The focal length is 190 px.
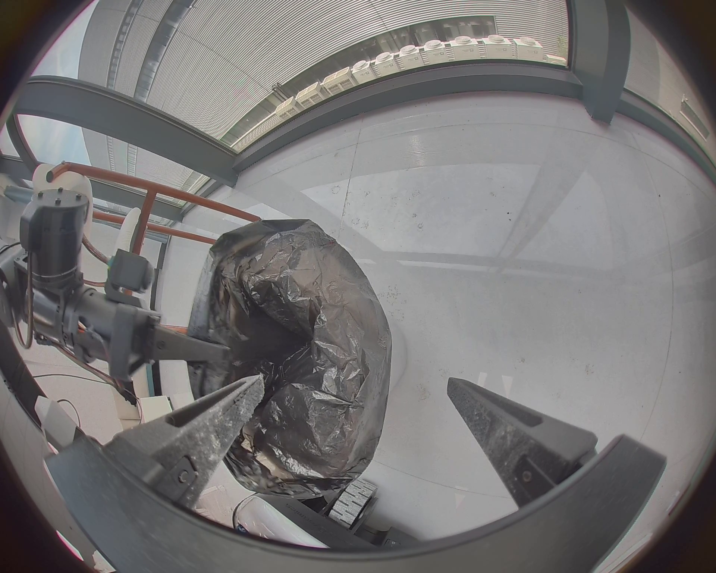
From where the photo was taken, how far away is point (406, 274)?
372 millimetres

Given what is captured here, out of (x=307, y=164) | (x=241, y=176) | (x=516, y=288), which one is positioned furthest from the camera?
(x=241, y=176)

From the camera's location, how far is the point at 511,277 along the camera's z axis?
0.901 ft

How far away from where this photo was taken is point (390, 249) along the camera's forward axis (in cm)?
39.4

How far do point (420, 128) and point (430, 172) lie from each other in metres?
0.149

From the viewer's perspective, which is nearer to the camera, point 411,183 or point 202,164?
point 411,183

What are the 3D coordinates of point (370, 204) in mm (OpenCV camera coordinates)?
(31, -194, 431)

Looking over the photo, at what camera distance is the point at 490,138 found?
11.86 inches

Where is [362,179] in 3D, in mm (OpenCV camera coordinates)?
(14, -275, 452)

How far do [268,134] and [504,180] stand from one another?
2.971 feet

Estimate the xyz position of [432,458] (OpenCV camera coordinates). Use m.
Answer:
(0.150, 0.339, 0.289)

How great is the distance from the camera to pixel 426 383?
32.5cm

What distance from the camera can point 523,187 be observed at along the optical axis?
26.9 centimetres

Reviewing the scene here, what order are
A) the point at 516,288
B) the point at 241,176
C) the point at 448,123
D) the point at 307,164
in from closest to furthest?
the point at 516,288, the point at 448,123, the point at 307,164, the point at 241,176

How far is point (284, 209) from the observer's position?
595 millimetres

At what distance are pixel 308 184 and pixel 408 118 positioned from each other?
1.155 feet

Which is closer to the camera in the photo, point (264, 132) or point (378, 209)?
point (378, 209)

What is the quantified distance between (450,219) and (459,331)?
0.690 feet

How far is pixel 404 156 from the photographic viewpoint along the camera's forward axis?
40.1cm

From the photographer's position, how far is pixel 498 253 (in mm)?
289

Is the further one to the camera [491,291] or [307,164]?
[307,164]

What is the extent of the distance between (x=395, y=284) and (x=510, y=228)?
241 mm

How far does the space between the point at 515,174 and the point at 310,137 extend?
2.200 ft
